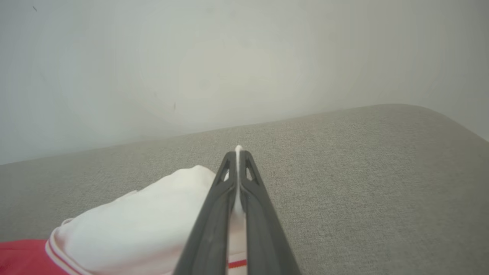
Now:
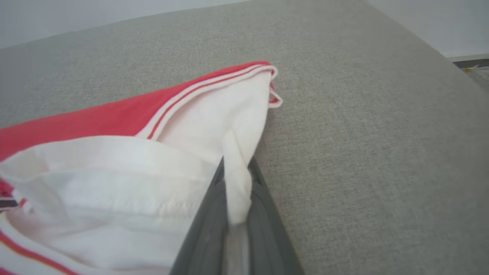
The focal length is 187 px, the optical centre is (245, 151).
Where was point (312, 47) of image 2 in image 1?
[436, 235]
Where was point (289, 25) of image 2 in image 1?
[385, 182]
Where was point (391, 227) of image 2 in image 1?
out of view
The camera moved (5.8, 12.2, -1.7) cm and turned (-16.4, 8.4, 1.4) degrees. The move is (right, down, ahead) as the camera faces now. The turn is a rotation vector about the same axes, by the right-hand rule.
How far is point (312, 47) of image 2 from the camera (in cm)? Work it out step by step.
In image 1: (436, 235)
Lens distortion: too large to triangulate
Depth by eye ≈ 18.6 cm
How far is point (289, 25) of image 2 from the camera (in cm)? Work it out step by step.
In image 1: (385, 182)
Lens distortion: small
With the camera's turn undone = (385, 182) rotated by (16.4, -8.4, -1.4) degrees = (346, 125)
Shift in y = 125 - 25 = 100 px
Pixels from centre = 125 - 151 = -26 px
Depth = (focal length × move down - pixels from centre × move ahead) / shift = (187 × 12.2 - (-26) × (-1.7)) / 100 = (2281.4 - 44.2) / 100 = 2237.2 / 100 = 22.4 cm
